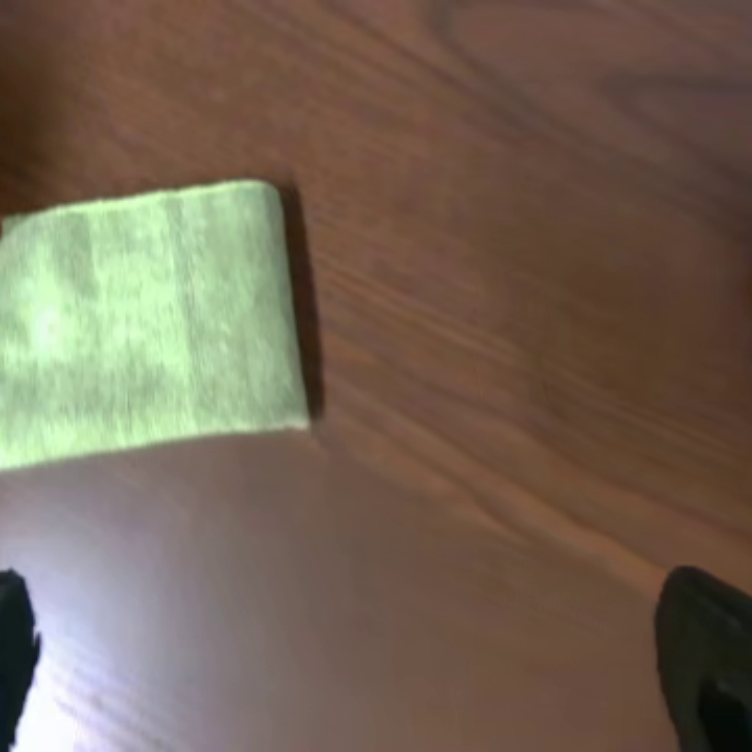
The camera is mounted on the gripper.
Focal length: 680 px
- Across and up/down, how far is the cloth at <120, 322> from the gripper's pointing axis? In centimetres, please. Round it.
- left: 10 cm / down: 4 cm
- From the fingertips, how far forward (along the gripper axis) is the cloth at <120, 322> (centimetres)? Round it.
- 22 cm
